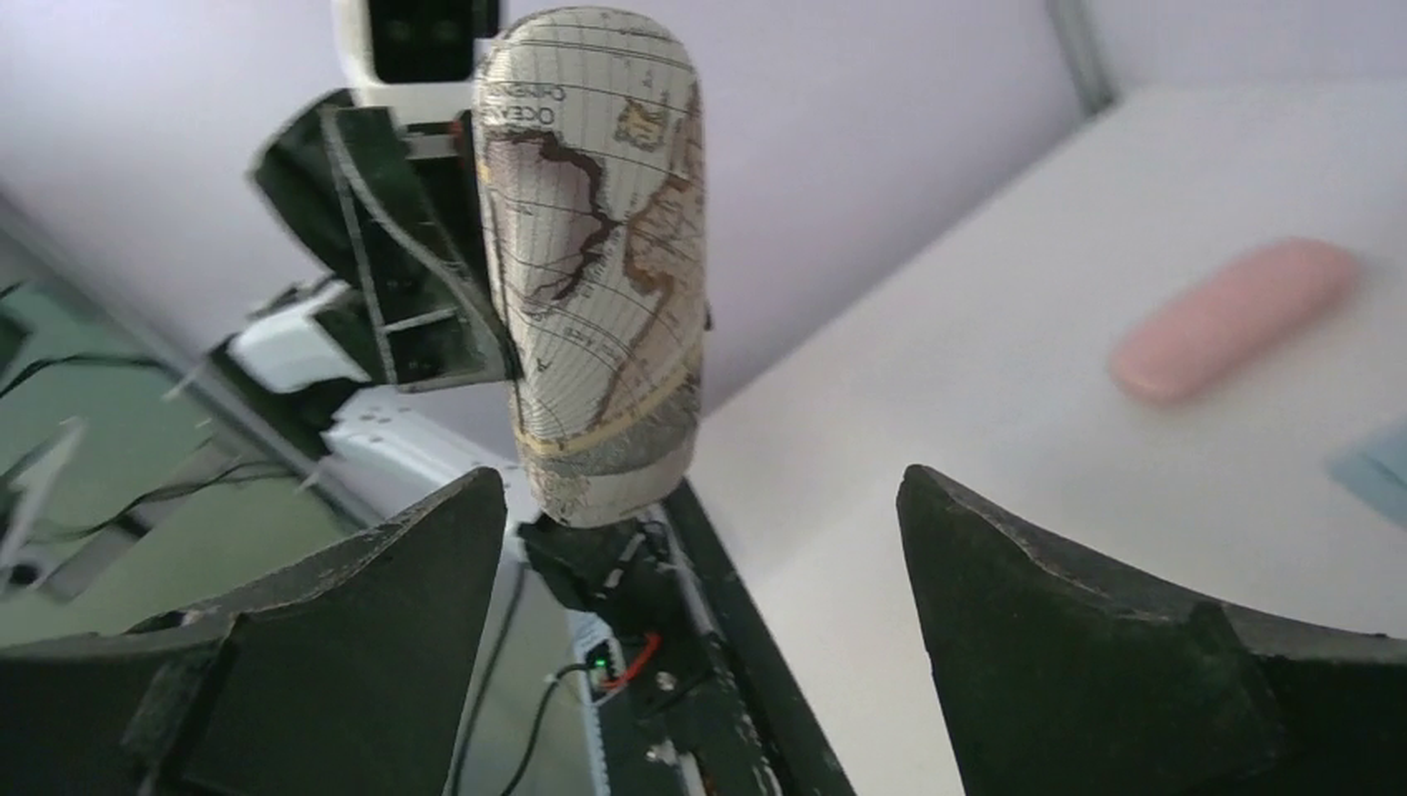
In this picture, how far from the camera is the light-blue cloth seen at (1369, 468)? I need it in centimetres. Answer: From the viewpoint of this photo, the light-blue cloth seen at (1369, 468) is 38.0 centimetres away.
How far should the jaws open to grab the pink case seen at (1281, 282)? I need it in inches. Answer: The estimated width of the pink case seen at (1281, 282) is 2.4 inches.
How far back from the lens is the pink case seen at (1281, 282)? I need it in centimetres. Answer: Measured from the camera, the pink case seen at (1281, 282) is 46.1 centimetres away.
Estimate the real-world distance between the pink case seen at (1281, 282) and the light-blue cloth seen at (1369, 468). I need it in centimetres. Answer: From the pink case seen at (1281, 282) to the light-blue cloth seen at (1369, 468) it is 14.0 centimetres.
